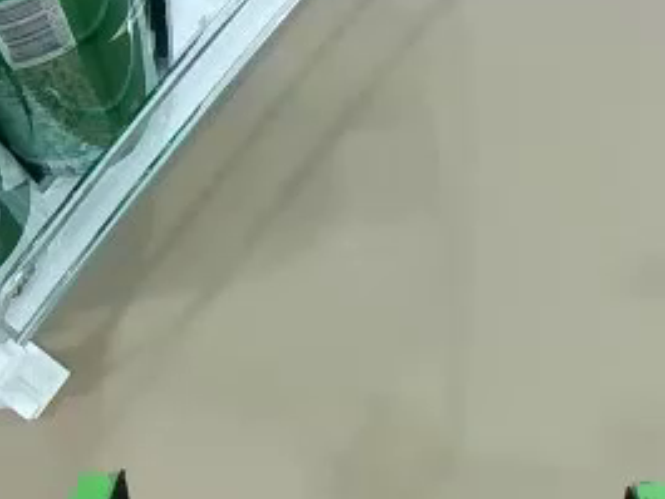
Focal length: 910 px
1. What's the z-distance of the point at 608,307 from the camera? Roughly is fine. Don't use digits.
two hundred seventy-six millimetres
2. In this photo, does the point at 99,246 lie less than 400 millimetres from the point the shot was taken from? Answer yes or no.
yes
3. Is it the case that the point at 36,352 is closer to the camera than the point at 36,119? Answer yes or no.
no
4. How far is the point at 468,101 from me, looking through this camera? Roughly is fine. Don't use digits.
two hundred eighty-one millimetres
5. The point at 257,13 — depth? Roughly is fine. Don't use digits.
two hundred seventy-three millimetres
6. Range to the point at 196,334? Roughly is fine. Don't use digits.
two hundred sixty-one millimetres
